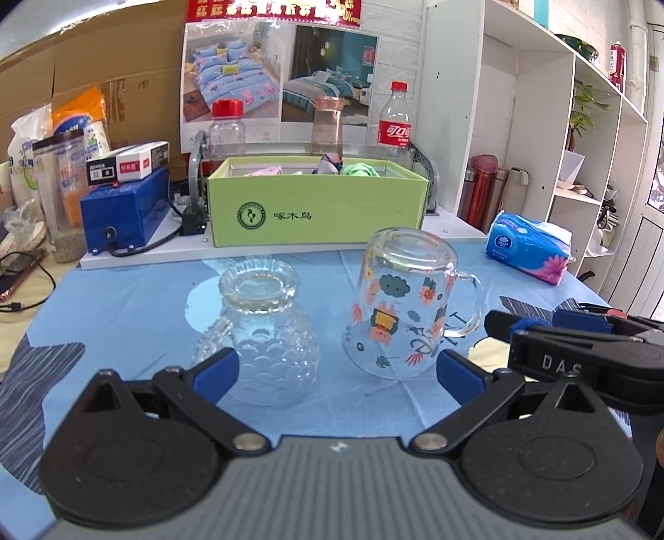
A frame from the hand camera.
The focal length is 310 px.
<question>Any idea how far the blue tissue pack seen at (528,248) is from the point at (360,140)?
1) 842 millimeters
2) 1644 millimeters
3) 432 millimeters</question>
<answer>3) 432 millimeters</answer>
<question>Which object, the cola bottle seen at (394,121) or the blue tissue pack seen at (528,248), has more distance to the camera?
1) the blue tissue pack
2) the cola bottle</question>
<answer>2) the cola bottle</answer>
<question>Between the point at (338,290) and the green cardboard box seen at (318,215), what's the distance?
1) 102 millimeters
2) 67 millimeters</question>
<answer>1) 102 millimeters</answer>
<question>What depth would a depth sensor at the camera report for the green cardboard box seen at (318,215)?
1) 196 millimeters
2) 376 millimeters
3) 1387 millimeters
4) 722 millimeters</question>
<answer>2) 376 millimeters</answer>
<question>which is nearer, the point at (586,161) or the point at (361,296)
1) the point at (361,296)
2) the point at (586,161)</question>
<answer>1) the point at (361,296)</answer>
